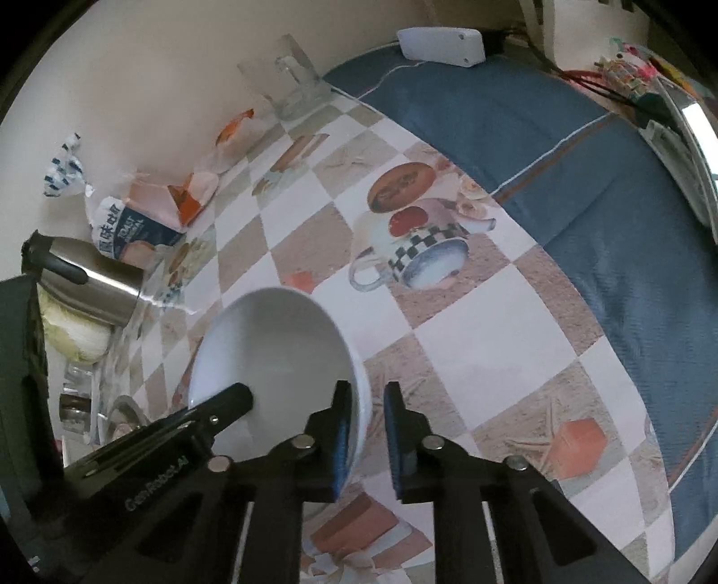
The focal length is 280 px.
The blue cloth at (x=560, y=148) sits 134 mm from the camera.
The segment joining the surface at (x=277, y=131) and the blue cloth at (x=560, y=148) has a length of 342 mm.
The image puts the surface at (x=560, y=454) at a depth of 96 mm.
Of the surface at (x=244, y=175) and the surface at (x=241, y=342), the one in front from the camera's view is the surface at (x=241, y=342).
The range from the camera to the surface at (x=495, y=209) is 146 mm.
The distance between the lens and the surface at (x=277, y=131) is 306 mm.
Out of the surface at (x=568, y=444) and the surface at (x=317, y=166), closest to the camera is the surface at (x=568, y=444).
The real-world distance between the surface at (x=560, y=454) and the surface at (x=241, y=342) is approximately 184 mm.
